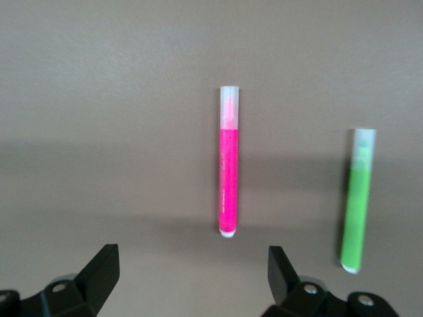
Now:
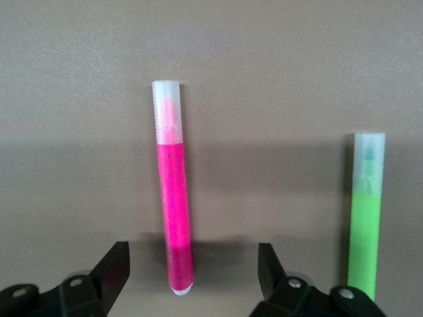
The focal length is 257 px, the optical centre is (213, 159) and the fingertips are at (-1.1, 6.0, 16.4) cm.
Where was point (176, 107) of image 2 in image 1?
[235, 105]
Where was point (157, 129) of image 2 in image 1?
[222, 120]
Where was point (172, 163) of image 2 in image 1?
[231, 143]
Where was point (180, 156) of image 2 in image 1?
[236, 139]
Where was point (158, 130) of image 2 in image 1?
[223, 120]
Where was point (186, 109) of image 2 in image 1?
[241, 110]
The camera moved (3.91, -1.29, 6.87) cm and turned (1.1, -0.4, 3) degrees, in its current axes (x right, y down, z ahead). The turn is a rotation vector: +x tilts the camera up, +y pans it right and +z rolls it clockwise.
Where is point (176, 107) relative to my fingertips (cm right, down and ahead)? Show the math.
In image 1: (235, 105)
Lens distortion: small
Without the rotation = (235, 105) rotated by (-1.1, 0.4, -3) degrees = (234, 109)
Shift in x = 234 - 176 = 58 px
Pixels from centre = 234 - 213 = 21 px
Depth = (focal length * move right - pixels from centre * move ahead) / shift = (257 * 3.91 - 21 * 6.87) / 58 = (1004.87 - 144.27) / 58 = 860.6 / 58 = 14.8 cm
Right of the camera = (x - centre x) * depth / focal length = (176 - 213) * 14.8 / 257 = -2.1 cm
Down from the camera = (y - centre y) * depth / focal length = (107 - 159) * 14.8 / 257 = -3.0 cm
Offset = (right, down, depth) - fingertips = (-2.1, -3.0, 14.8) - (-1.1, 6.0, 16.4) = (-1.0, -9.0, -1.6) cm
Between the fingers? no
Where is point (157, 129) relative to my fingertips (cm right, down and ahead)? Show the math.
In image 1: (222, 120)
Lens distortion: small
Without the rotation = (222, 120) rotated by (-1.1, 0.4, -3) degrees = (222, 125)
Shift in x = 222 - 157 = 65 px
Pixels from centre = 222 - 213 = 9 px
Depth = (focal length * move right - pixels from centre * move ahead) / shift = (257 * 3.91 - 9 * 6.87) / 65 = (1004.87 - 61.83) / 65 = 943.04 / 65 = 14.5 cm
Right of the camera = (x - centre x) * depth / focal length = (157 - 213) * 14.5 / 257 = -3.2 cm
Down from the camera = (y - centre y) * depth / focal length = (129 - 159) * 14.5 / 257 = -1.7 cm
Offset = (right, down, depth) - fingertips = (-3.2, -1.7, 14.5) - (-1.1, 6.0, 16.4) = (-2.1, -7.7, -1.9) cm
Between the fingers? no
